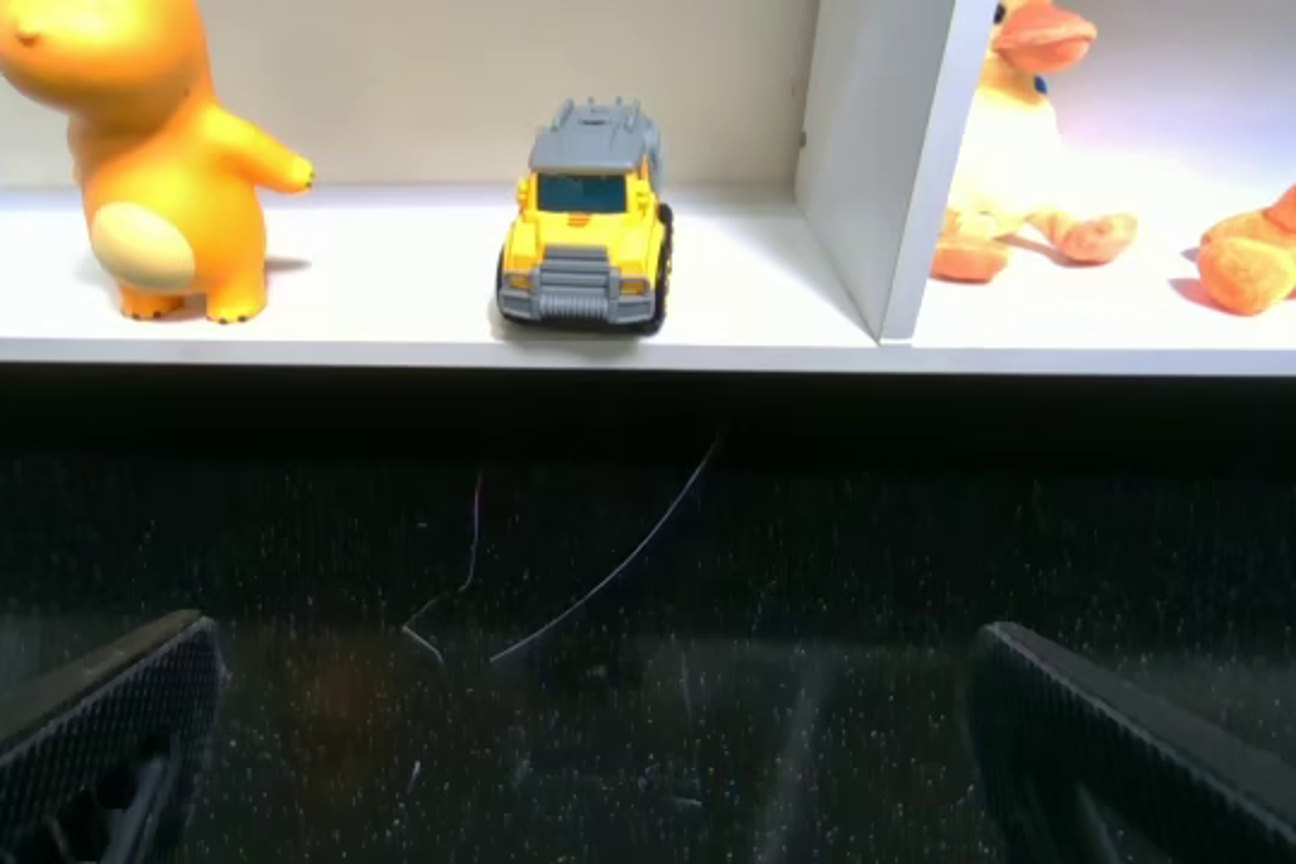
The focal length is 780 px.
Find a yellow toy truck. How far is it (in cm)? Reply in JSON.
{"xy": [586, 262], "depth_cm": 25.6}
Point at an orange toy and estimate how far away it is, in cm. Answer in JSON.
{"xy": [1268, 243], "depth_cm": 28.3}
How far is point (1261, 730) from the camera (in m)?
0.26
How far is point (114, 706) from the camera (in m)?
0.08
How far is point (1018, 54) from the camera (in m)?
0.31
